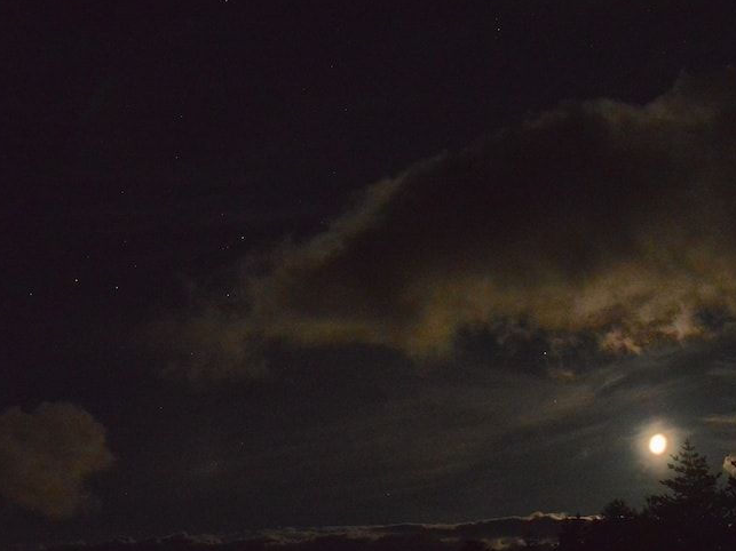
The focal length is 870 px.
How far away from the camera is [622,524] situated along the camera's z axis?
6040 centimetres

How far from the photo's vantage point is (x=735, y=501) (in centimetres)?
5617

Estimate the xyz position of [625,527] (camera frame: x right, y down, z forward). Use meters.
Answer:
(17.62, 17.27, 59.46)

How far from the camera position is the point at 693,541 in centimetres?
5507

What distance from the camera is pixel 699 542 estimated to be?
179 ft

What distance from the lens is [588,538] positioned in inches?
2506

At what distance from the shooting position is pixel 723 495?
64804mm

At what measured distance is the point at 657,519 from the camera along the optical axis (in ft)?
199

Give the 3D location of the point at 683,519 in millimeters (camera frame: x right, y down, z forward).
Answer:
(22534, 17429, 61959)

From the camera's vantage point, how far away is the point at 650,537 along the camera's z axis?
2223 inches

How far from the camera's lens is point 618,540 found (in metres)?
58.1
